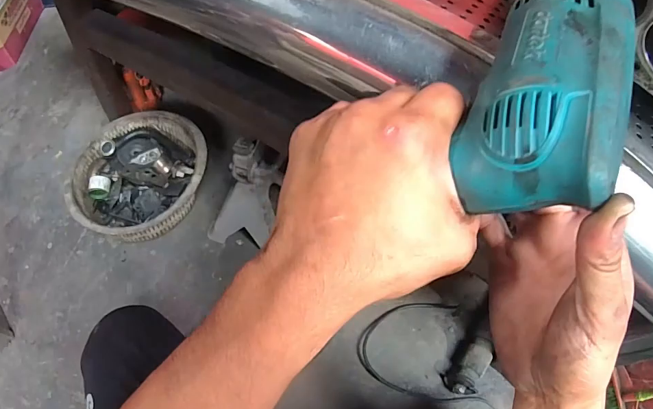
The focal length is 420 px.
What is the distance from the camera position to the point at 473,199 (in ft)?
0.568

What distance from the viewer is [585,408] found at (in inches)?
6.86

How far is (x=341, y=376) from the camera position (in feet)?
2.425

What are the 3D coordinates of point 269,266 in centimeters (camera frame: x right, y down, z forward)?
(-2.6, 2.7, 18.8)

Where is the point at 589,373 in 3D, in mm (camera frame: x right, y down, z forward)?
(122, 74, 156)

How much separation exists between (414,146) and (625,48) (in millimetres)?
120

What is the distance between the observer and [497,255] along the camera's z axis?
22.9 centimetres

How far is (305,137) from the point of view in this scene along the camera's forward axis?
20.4 centimetres

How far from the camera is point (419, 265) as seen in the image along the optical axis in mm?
179

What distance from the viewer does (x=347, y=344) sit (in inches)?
30.51

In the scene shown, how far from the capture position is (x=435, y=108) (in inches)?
6.99

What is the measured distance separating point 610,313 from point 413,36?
21.7 centimetres

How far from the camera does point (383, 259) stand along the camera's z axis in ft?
0.572

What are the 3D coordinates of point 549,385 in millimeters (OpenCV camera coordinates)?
(111, 87, 174)

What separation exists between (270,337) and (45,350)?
0.820 m

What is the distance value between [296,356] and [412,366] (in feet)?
2.199
